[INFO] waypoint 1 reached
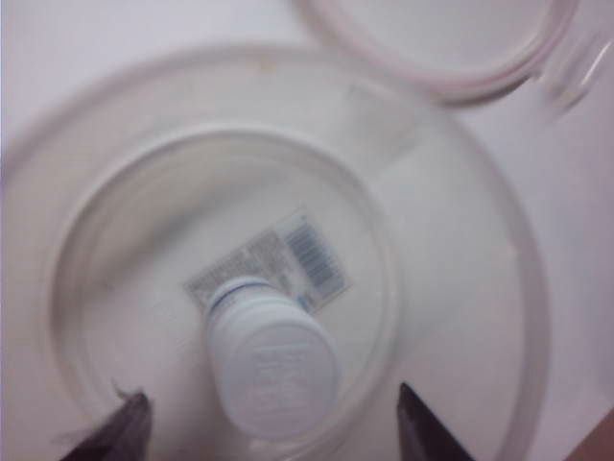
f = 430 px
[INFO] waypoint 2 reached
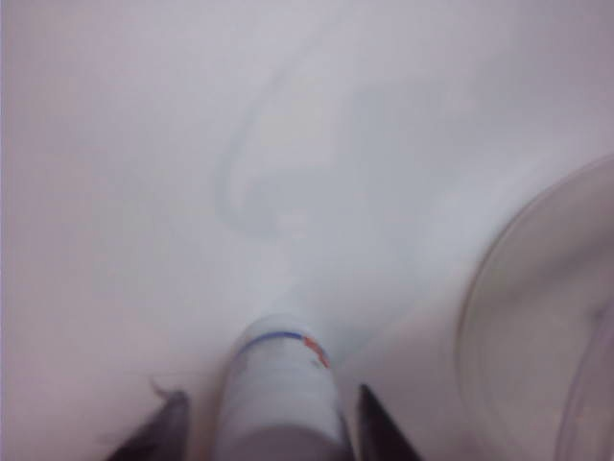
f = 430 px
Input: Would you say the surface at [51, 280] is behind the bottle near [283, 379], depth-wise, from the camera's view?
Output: Yes
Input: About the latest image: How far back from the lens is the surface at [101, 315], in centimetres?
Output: Around 14.7 cm
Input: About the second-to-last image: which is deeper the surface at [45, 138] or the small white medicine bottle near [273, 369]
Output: The surface at [45, 138]
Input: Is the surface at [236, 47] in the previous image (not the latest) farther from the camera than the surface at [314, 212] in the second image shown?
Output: Yes
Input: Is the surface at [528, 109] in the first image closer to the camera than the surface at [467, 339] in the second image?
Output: No
